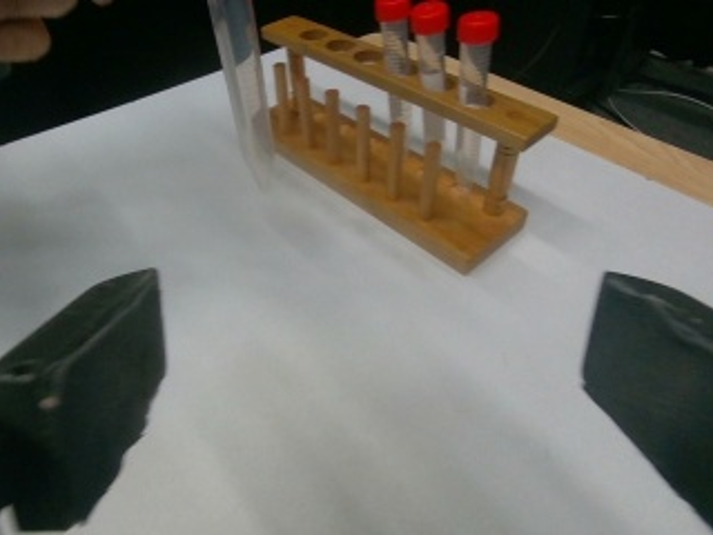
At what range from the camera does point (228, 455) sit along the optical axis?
230mm

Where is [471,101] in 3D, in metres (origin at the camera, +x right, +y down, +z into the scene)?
(0.068, -0.100, 0.295)

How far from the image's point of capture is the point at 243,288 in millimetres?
305

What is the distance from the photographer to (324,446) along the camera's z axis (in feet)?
0.77

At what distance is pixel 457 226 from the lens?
1.066ft

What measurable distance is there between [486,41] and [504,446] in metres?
0.21

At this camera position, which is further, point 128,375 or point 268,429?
point 268,429

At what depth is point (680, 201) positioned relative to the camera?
14.49 inches

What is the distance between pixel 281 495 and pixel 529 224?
24.5 centimetres

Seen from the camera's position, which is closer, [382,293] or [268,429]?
[268,429]

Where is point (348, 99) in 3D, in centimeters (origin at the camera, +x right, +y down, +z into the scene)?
(-0.8, -16.3, 46.9)

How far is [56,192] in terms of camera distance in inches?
14.63

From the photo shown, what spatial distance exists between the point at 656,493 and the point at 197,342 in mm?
239

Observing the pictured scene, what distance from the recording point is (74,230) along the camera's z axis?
341 millimetres

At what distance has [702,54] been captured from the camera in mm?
1822

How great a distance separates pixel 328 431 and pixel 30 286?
0.22m

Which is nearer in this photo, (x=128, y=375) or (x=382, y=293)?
(x=128, y=375)

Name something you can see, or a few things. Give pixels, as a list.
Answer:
- held tube (237, 79)
- wooden rack (411, 146)
